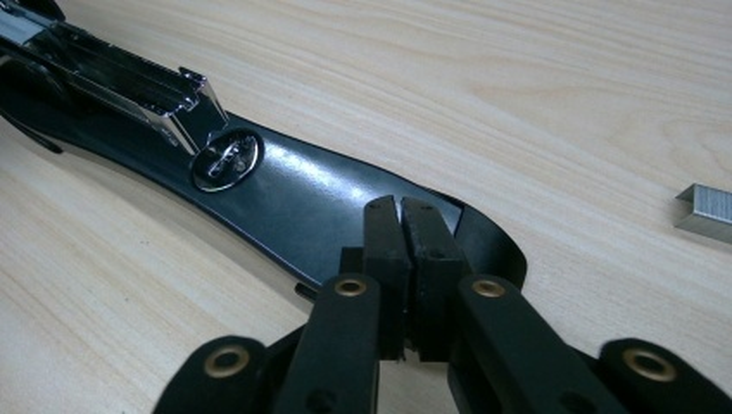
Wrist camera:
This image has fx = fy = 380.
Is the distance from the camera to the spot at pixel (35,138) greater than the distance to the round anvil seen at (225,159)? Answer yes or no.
yes
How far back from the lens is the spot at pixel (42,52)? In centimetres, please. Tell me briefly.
13.6cm or so.
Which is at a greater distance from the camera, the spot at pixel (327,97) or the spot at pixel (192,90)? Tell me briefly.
The spot at pixel (327,97) is deeper.
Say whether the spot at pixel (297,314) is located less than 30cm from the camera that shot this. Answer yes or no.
yes
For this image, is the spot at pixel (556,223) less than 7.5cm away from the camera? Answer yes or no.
no
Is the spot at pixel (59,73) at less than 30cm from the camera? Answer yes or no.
yes
